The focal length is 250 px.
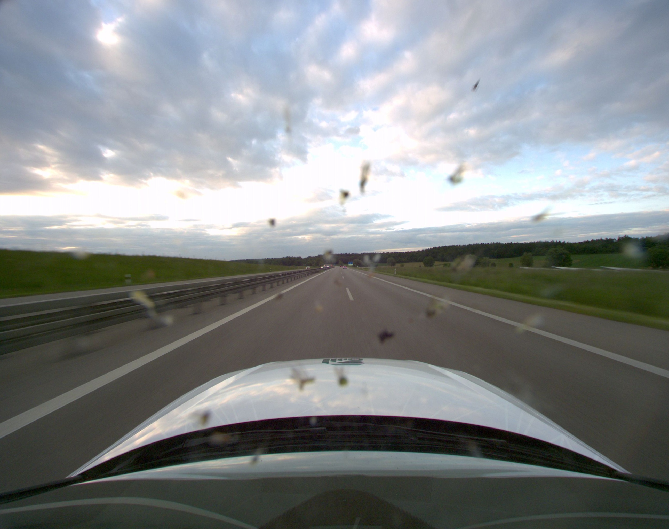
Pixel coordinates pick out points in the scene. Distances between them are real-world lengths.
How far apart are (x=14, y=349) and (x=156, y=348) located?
167cm

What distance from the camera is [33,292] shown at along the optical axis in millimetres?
17714

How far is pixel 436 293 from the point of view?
12.8m

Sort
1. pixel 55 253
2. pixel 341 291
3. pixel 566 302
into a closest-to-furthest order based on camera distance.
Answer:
pixel 566 302, pixel 341 291, pixel 55 253

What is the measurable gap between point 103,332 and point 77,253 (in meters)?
38.6

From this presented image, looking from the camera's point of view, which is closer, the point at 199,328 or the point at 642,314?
the point at 199,328

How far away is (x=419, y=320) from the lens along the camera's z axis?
6749 millimetres

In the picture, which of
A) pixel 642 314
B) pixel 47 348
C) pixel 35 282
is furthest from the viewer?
pixel 35 282

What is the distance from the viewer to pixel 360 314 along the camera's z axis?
761cm

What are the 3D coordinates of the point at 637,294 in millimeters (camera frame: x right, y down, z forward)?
(10003, 1039, 8399)

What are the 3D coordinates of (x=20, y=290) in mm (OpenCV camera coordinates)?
(-21749, 1825, 17079)

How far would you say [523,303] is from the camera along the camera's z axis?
954cm

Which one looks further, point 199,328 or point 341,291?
point 341,291

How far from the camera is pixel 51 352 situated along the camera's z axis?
5.00m

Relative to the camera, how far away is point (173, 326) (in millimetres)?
6653

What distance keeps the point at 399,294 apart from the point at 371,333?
735 cm

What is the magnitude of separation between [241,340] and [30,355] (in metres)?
4.07

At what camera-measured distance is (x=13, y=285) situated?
1853cm

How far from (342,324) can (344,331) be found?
1.44 feet

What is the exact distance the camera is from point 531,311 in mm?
8024

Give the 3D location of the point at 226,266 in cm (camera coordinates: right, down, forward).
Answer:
(-2650, 83, 5871)

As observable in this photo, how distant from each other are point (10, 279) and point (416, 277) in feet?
114

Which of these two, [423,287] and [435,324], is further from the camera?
[423,287]
